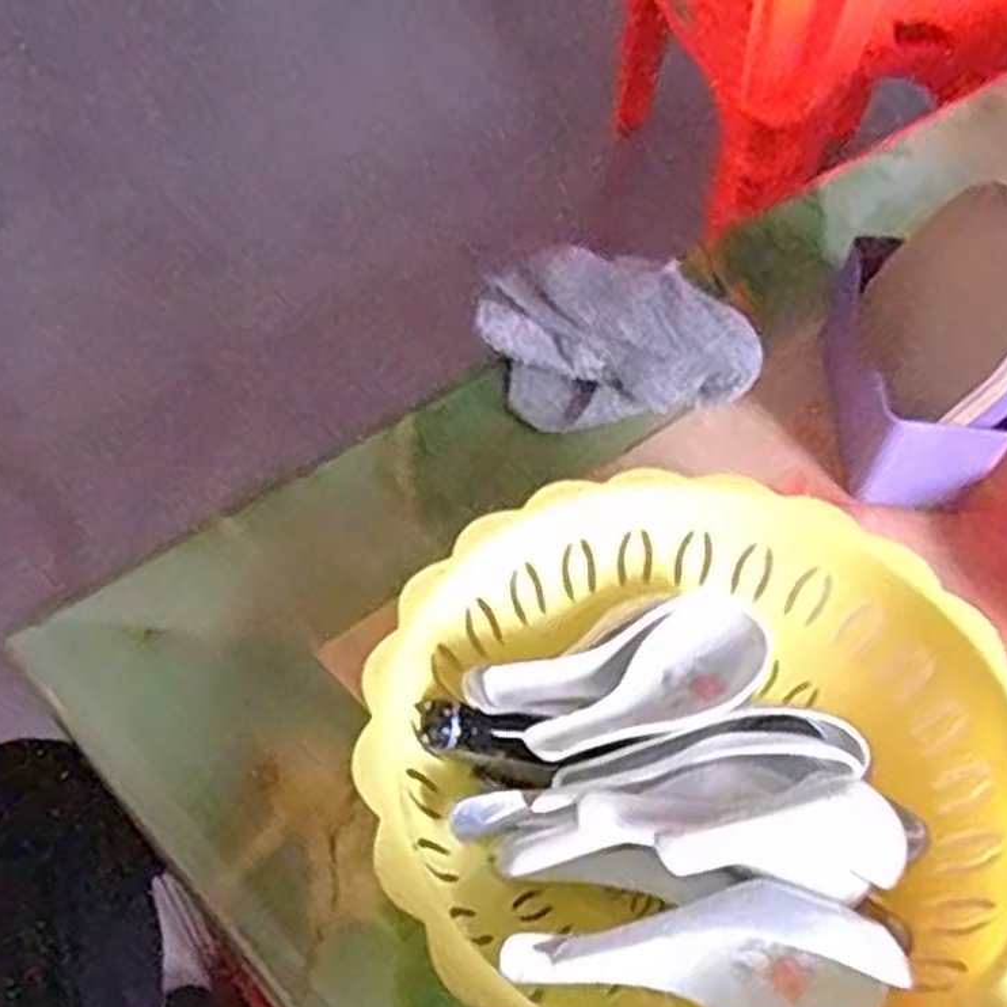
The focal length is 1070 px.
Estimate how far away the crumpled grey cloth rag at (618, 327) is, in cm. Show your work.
Endpoints: (492, 351), (736, 308)
True size ~ 13.0 cm
Size in pixels = sqrt((736 - 492)**2 + (351 - 308)**2) = 248 px
Depth = focal length * true size / size in pixels = 1070 * 13.0 / 248 = 56.1 cm
